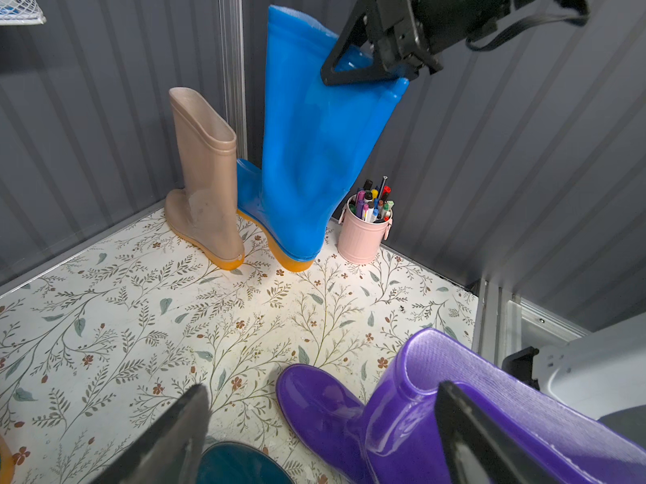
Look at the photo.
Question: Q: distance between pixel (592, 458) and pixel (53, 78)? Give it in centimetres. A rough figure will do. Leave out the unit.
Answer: 72

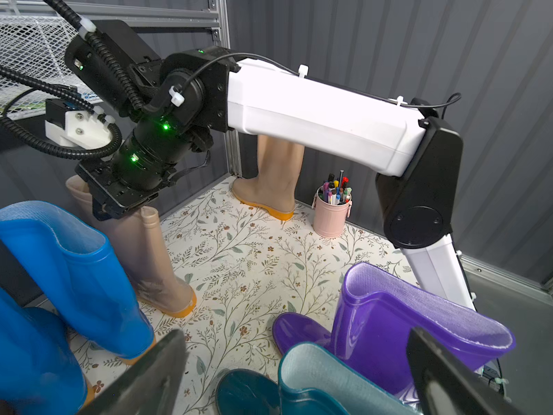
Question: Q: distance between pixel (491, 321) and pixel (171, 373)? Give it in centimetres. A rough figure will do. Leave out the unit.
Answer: 29

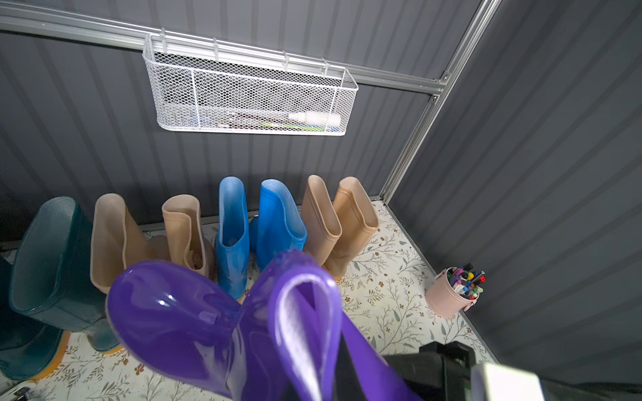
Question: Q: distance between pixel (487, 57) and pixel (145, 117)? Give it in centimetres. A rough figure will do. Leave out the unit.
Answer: 87

